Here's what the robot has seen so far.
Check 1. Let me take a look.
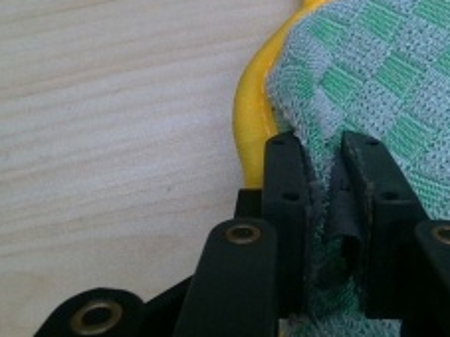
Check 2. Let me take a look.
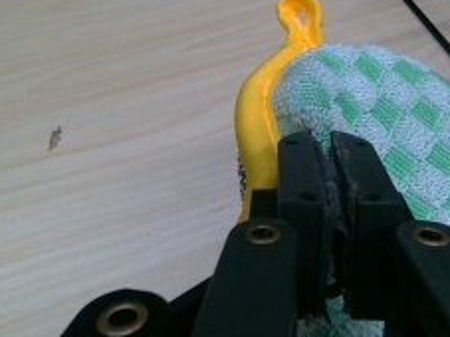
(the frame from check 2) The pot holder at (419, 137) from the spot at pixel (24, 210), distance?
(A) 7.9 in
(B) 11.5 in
A
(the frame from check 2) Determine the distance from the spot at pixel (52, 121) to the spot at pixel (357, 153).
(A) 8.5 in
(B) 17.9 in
A
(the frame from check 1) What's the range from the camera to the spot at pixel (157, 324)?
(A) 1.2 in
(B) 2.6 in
B
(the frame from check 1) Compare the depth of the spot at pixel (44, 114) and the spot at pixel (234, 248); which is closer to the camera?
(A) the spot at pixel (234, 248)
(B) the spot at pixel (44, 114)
A
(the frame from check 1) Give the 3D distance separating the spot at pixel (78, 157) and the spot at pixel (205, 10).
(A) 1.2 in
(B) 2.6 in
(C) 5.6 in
B
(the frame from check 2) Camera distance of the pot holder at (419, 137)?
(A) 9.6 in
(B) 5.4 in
B
